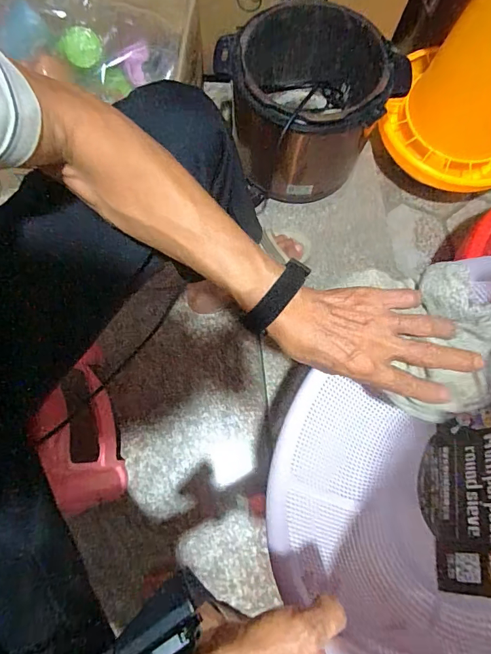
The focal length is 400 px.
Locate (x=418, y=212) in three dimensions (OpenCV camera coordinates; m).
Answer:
(0.404, -0.268, 0.934)

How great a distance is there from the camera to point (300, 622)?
28.3 cm

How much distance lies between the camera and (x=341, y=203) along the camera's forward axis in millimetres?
881

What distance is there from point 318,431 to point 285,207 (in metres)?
0.536

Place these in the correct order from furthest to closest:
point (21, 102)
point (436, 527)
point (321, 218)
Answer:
point (321, 218) > point (436, 527) > point (21, 102)

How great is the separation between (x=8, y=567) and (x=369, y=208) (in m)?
0.859

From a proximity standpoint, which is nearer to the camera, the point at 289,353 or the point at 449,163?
the point at 289,353

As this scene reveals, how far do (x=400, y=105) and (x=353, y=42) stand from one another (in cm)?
20.4

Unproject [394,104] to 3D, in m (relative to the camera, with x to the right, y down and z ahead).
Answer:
(0.321, -0.480, 0.859)

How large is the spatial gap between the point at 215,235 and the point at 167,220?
41 mm

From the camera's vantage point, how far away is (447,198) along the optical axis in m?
0.937

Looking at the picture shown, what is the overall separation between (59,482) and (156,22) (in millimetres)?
868

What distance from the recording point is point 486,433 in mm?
400

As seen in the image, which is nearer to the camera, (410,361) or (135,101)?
(410,361)

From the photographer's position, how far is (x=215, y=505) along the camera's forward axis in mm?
762

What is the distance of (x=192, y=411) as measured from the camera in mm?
798

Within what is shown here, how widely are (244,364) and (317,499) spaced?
0.401 metres

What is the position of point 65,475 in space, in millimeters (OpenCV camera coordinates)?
(-254, 210, 577)

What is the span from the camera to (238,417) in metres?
0.800

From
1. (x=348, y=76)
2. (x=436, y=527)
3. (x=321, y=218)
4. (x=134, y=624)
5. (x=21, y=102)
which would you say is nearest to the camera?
(x=21, y=102)

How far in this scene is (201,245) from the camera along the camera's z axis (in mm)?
340

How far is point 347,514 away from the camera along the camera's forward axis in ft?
1.462

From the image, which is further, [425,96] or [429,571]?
[425,96]
